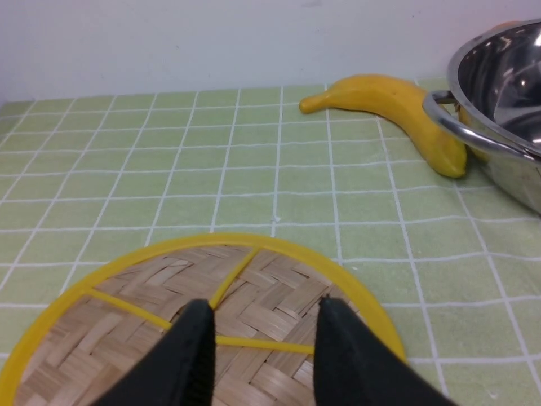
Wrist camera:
**Question:** depth of the surface at (311, 42)
I need it in centimeters.
**Answer:** 50 cm

**Question:** depth of the pot seen at (540, 113)
I need it in centimeters.
**Answer:** 44 cm

**Question:** depth of the surface at (482, 339)
I need it in centimeters.
**Answer:** 27 cm

